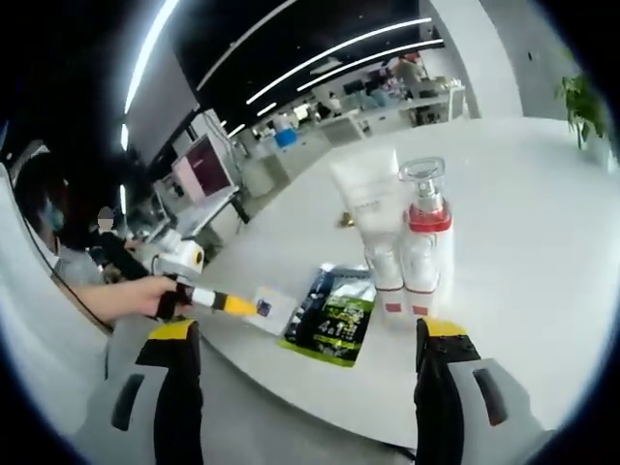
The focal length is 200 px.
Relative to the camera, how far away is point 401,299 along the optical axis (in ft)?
0.545

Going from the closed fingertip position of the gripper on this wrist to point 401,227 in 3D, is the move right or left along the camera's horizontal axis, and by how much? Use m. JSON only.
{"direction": "right", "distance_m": 0.070}

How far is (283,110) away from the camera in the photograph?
414.7cm

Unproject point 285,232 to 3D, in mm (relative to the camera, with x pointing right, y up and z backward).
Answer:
(-59, 0, -551)

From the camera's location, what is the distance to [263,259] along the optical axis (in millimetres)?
489

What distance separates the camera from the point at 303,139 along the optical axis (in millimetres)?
2692

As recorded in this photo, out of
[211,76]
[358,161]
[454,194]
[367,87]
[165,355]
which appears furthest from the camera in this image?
[367,87]

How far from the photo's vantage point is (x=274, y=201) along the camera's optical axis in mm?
853

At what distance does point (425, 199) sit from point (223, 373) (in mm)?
353

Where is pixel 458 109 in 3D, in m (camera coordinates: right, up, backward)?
(1.322, 1.074, -1.176)

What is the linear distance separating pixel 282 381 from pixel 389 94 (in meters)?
4.070

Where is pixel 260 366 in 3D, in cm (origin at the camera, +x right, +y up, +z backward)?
(-6.6, -18.8, -23.9)

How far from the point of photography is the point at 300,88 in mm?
3781

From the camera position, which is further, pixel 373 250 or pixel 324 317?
pixel 324 317

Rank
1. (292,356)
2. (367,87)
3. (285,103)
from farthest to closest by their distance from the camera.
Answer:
(285,103), (367,87), (292,356)

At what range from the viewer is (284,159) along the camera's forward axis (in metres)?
3.003

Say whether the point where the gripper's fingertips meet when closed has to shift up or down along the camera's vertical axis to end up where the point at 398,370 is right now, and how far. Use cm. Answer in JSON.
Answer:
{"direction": "down", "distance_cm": 8.7}

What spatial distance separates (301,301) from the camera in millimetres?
316

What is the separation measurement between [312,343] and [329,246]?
20.6 cm

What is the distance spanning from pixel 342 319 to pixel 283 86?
16.215 ft

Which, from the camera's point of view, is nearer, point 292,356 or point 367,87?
point 292,356

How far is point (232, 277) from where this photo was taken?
487 millimetres

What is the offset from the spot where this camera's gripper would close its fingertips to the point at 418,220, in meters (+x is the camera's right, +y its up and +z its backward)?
(0.078, 0.065, -0.019)

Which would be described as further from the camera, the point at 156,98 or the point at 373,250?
the point at 156,98

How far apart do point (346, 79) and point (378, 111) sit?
2137 millimetres

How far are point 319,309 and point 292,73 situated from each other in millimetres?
4859

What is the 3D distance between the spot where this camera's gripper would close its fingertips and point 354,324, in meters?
0.133
